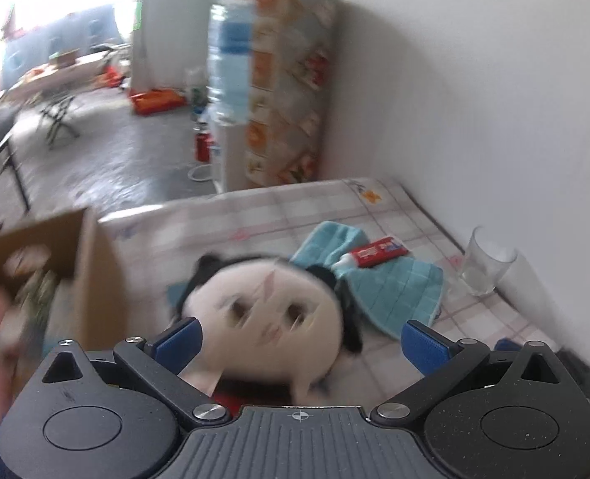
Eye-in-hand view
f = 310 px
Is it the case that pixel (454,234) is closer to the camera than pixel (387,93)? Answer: Yes.
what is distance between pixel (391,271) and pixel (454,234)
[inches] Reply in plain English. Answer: Roughly 7.2 inches.
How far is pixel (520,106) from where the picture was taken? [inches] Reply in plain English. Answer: Roughly 12.5 inches from the viewpoint.
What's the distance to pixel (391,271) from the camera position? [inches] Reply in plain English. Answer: Maybe 15.5 inches.
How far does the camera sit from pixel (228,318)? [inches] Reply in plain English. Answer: Maybe 8.9 inches.
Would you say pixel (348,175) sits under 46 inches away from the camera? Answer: Yes.
